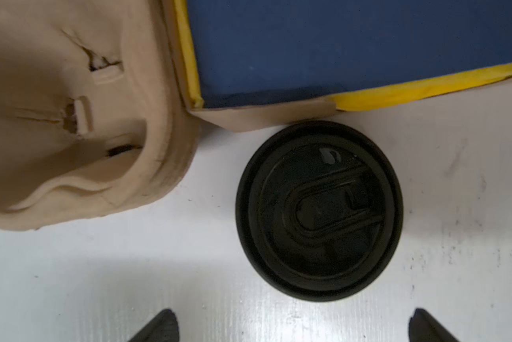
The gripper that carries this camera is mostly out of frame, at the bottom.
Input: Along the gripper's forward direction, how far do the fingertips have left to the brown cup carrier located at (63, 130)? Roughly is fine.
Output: Roughly 8 centimetres.
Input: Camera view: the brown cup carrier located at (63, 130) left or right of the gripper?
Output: Left for the brown cup carrier located at (63, 130).
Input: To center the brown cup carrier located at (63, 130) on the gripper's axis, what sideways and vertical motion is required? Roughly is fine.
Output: It's 12 centimetres left and 4 centimetres up.
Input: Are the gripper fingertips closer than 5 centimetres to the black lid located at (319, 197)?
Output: No
